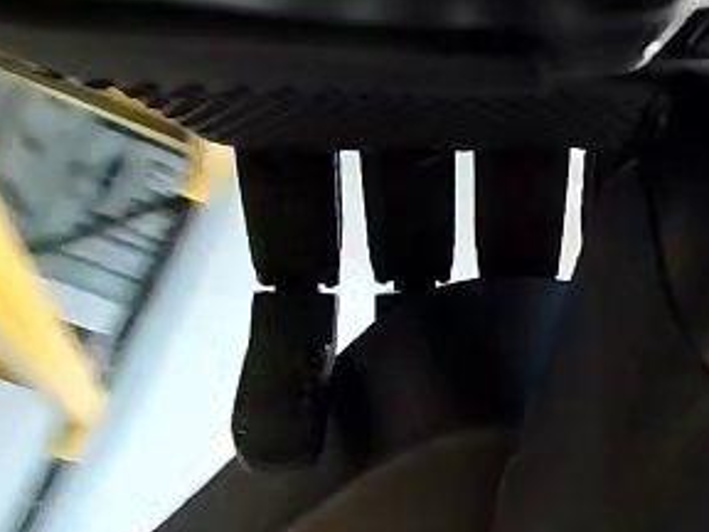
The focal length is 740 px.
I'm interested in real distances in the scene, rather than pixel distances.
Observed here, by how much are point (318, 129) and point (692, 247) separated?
0.04 m

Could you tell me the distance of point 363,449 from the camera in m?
0.13

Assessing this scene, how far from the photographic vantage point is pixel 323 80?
66 millimetres

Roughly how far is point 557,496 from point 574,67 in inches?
1.90

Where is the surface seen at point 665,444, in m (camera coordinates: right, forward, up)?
(0.030, 0.068, -0.017)

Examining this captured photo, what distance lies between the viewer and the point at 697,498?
0.226 ft

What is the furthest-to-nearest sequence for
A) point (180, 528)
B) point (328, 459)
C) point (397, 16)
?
point (180, 528) > point (328, 459) > point (397, 16)

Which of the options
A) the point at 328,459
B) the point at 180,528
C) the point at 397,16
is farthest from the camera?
the point at 180,528

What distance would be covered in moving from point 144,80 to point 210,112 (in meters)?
0.01

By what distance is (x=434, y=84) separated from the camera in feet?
0.21

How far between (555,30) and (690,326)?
0.03 metres

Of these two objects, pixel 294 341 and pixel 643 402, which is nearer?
pixel 643 402

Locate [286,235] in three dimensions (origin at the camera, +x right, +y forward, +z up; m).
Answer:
(-0.012, 0.144, 0.005)

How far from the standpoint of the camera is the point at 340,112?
0.08m

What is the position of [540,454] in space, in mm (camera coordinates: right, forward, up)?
(22, 85, -22)

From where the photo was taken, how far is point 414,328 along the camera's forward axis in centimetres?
13.2

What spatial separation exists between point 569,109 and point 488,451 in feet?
0.19

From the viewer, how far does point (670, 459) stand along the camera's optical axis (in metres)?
0.07

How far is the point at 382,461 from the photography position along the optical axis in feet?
0.40

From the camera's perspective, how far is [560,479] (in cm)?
8.1

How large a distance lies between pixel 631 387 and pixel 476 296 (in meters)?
0.06

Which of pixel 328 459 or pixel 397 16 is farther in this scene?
pixel 328 459

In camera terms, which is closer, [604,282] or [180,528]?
[604,282]
